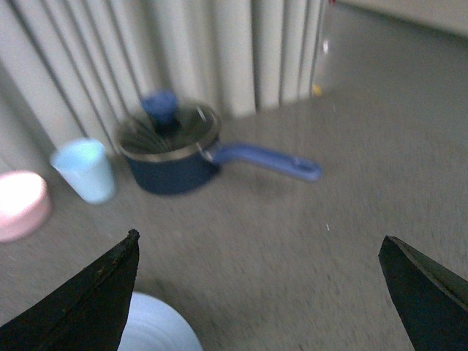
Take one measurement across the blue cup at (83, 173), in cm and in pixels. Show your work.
Actual size ≈ 7.1 cm
Opposite edges: (71, 185), (105, 154)
Size in the image = √((105 - 71)² + (185 - 154)²) = 46 px
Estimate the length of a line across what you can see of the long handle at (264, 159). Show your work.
Actual size ≈ 17.2 cm
Opposite edges: (209, 150), (321, 170)
Size in the image = √((321 - 209)² + (170 - 150)²) = 114 px
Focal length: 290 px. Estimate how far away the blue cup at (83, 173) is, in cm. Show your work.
Distance = focal length × actual size / size in the image = 290 × 7.1 / 46 = 44.8 cm
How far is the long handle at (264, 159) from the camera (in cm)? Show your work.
Distance = focal length × actual size / size in the image = 290 × 17.2 / 114 = 43.8 cm
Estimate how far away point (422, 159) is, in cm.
51.9
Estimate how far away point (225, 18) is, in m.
0.525
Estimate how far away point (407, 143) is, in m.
0.557
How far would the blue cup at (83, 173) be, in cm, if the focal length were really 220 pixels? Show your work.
Distance = focal length × actual size / size in the image = 220 × 7.1 / 46 = 34.0 cm
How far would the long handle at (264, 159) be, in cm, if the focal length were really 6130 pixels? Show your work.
Distance = focal length × actual size / size in the image = 6130 × 17.2 / 114 = 924.9 cm
